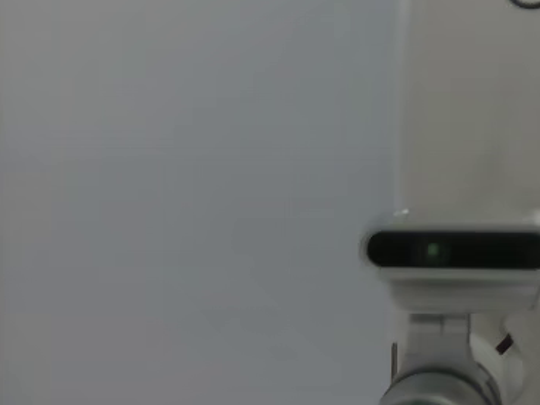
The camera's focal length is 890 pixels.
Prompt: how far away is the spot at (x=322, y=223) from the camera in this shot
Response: 791 millimeters

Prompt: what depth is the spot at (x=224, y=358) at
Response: 806 millimeters

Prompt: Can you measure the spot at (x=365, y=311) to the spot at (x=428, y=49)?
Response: 905 millimeters

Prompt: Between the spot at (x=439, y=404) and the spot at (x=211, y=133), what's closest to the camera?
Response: the spot at (x=439, y=404)

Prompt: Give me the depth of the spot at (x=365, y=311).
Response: 784 millimeters

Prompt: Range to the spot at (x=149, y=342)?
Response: 818 millimeters

